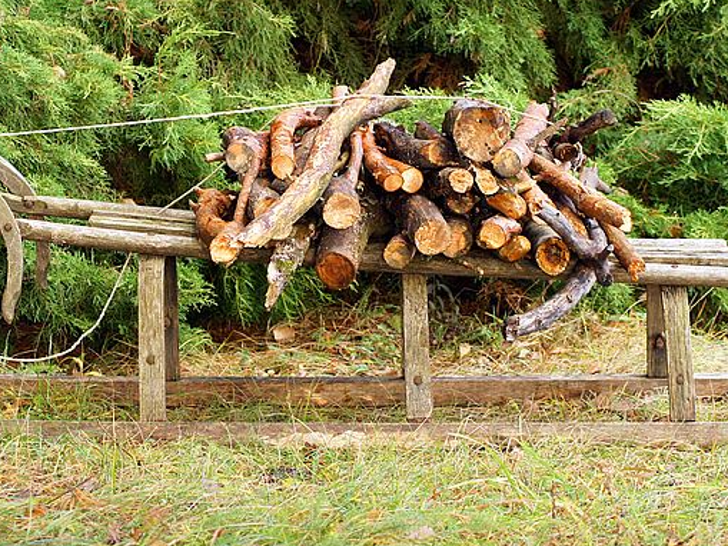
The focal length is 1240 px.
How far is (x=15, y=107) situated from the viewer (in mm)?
4835

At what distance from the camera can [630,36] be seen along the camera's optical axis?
6.22 m

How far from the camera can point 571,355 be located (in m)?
5.29

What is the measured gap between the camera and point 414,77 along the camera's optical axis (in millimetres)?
6095

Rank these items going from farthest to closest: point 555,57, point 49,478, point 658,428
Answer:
point 555,57
point 658,428
point 49,478

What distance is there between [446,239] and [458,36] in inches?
84.7

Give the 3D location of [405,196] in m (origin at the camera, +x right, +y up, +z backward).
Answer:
(0.13, 0.25, -4.05)

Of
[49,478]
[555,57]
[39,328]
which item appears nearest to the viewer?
[49,478]

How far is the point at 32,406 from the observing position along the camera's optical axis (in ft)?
13.7

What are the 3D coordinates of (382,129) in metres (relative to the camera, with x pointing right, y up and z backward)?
(0.06, 0.49, -4.22)

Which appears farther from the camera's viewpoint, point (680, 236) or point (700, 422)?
point (680, 236)

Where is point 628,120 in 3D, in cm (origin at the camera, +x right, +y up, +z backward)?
(130, 75, -621)

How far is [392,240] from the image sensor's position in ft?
13.0

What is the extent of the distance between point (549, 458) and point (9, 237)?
1822 mm

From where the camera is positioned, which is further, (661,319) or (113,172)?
(113,172)

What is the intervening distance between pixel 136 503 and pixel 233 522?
1.00ft

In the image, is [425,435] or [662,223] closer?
[425,435]

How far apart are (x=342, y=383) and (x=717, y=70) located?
9.81ft

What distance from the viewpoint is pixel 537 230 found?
4.05m

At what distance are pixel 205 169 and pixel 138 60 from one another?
0.80 meters

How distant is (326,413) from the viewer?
4.31 metres

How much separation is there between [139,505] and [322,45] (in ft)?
10.3

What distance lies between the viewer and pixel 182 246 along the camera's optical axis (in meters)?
3.91
